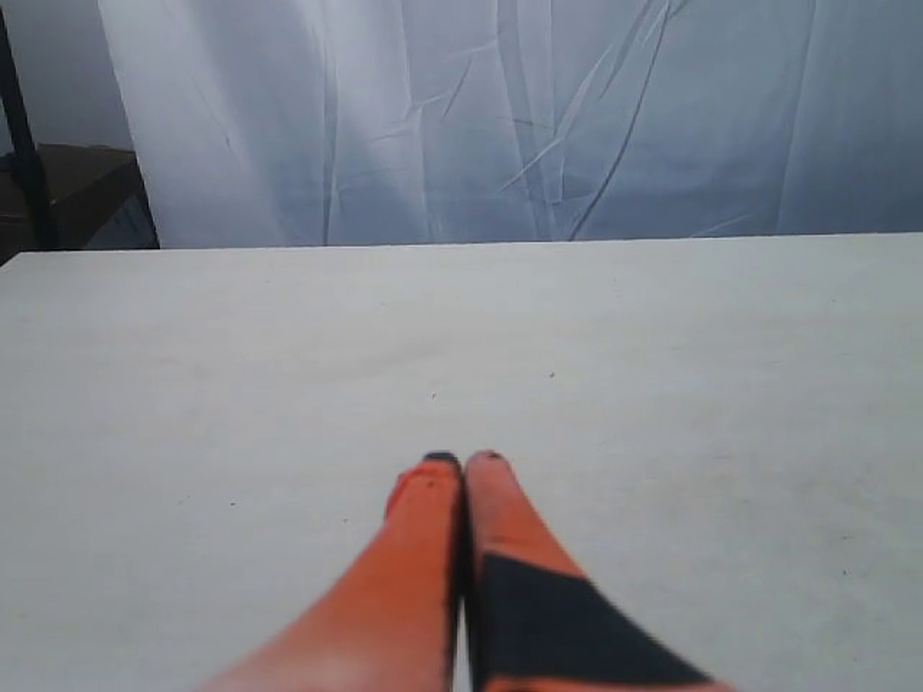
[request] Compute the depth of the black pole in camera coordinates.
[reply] 31.3 inches
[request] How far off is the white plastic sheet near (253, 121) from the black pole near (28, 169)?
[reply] 10.2 inches
